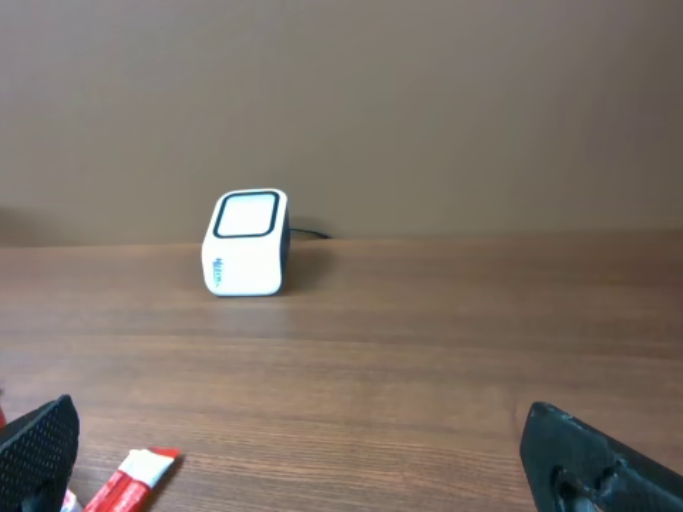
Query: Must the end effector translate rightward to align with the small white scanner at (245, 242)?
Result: no
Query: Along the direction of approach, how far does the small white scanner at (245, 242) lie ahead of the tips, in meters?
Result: 0.395
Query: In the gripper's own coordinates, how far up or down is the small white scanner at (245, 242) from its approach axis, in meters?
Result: 0.127 down
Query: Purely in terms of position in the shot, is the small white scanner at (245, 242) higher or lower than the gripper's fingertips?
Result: higher
